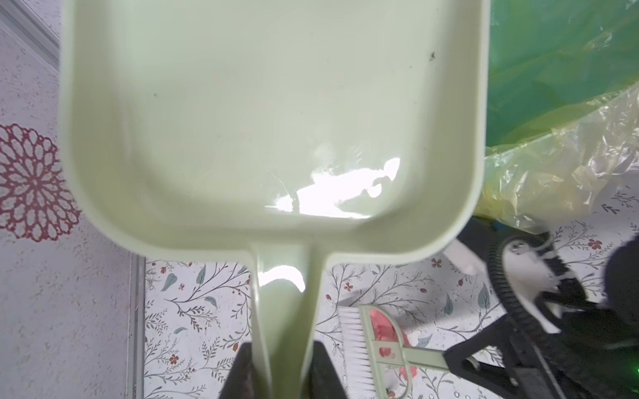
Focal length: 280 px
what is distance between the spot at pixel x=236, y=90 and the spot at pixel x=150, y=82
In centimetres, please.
2.8 cm or so.
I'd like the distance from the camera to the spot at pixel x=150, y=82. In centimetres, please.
Somewhere near 8.4 cm.
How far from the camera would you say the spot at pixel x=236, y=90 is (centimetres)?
Roughly 9.2 cm from the viewpoint.
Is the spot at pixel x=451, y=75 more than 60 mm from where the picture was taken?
yes
